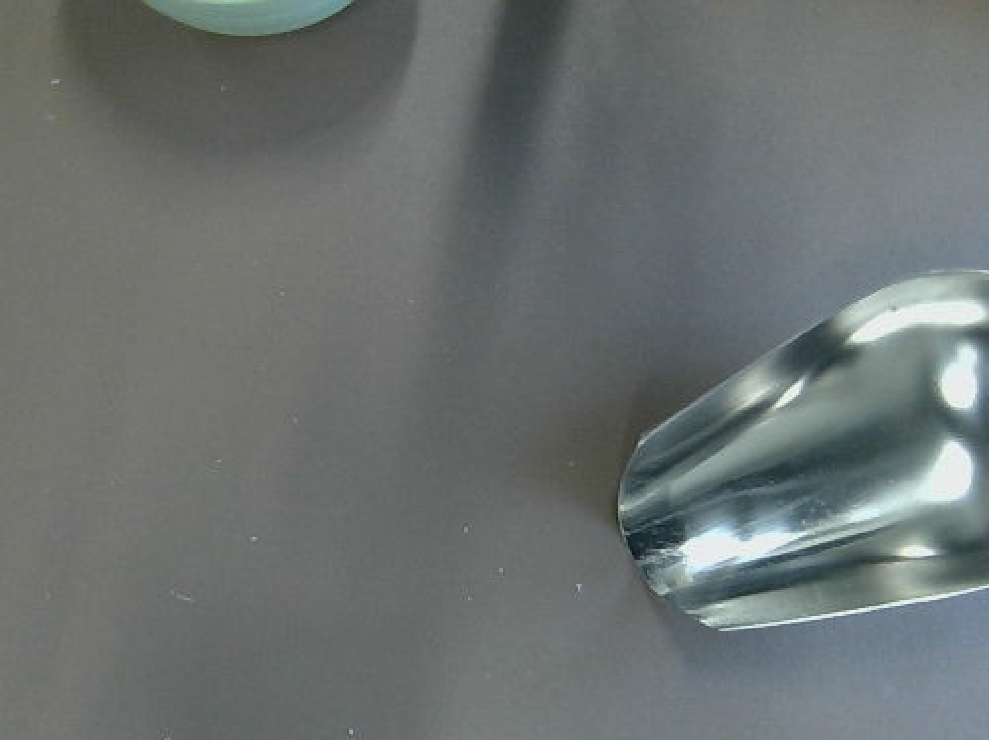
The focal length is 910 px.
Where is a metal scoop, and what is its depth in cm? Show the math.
Position in the image: (839, 496)
Endpoints: (810, 329), (857, 613)
Size in the image = √((857 - 810)² + (613 - 329)²) = 288 px
True size ≈ 9.5 cm
Distance from the camera = focal length × true size / size in the image = 910 × 9.5 / 288 = 30.0 cm
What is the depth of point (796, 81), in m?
0.332
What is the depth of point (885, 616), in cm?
31.2
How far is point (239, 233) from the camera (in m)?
0.336
